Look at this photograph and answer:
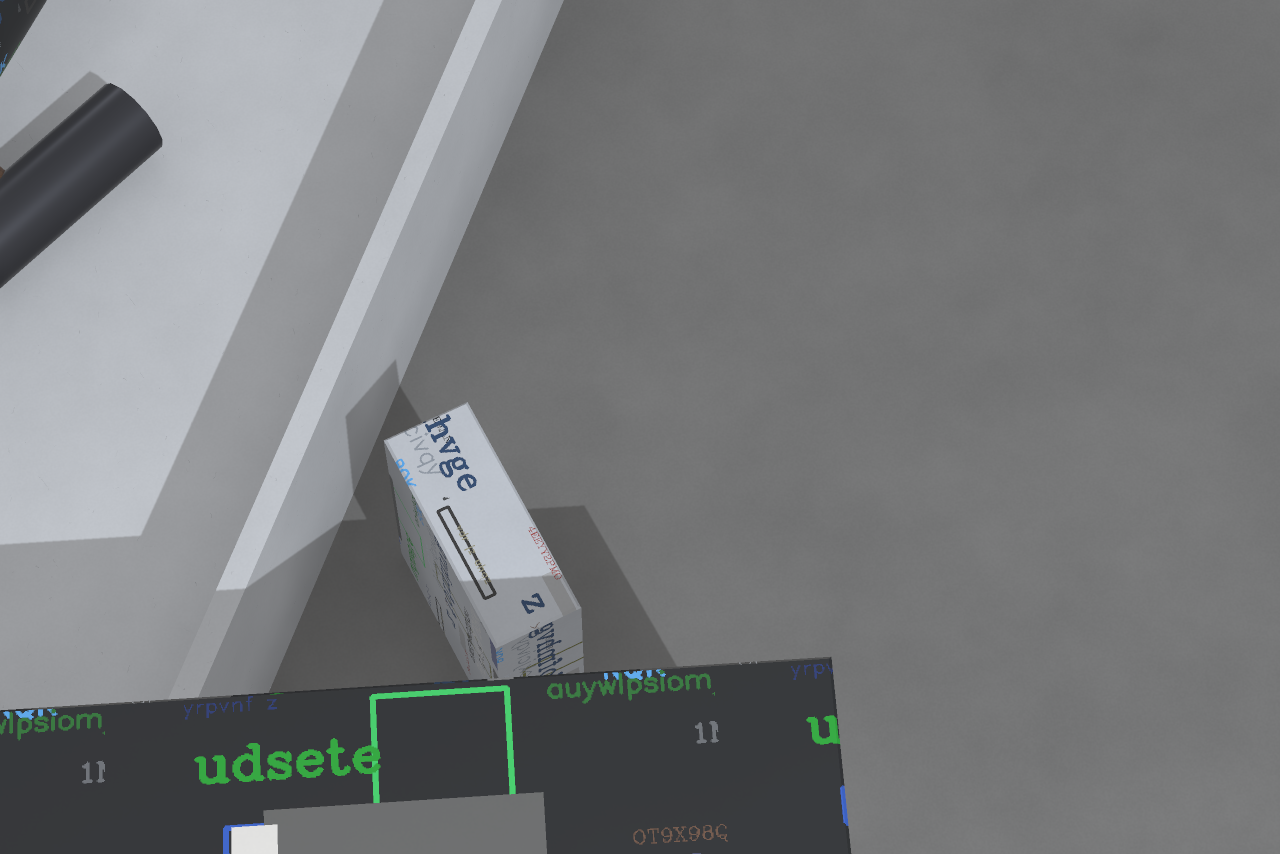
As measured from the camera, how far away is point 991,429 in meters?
1.071

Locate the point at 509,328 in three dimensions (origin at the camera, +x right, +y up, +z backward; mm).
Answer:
(-42, 31, -1087)

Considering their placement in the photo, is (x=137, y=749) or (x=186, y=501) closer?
(x=137, y=749)

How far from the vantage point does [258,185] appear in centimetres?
110.6

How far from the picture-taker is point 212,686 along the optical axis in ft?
3.161

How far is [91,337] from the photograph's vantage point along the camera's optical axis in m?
1.082

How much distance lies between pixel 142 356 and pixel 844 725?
25.2cm

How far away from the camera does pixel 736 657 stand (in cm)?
103.7

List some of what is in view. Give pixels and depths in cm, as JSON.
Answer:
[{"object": "box", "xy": [480, 553], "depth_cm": 96.3}]

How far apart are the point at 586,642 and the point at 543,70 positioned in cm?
20.5

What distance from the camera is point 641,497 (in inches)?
41.76

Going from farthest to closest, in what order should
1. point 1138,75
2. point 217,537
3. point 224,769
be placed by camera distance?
point 1138,75, point 217,537, point 224,769

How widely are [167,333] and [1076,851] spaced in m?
0.328

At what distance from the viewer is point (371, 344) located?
102.4 centimetres

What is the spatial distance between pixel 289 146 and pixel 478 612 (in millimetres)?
224

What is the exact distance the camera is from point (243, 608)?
97.1 centimetres

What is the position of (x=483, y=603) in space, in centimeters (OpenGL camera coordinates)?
(-4.4, -5.0, -95.6)

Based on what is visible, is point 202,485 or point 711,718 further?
point 202,485
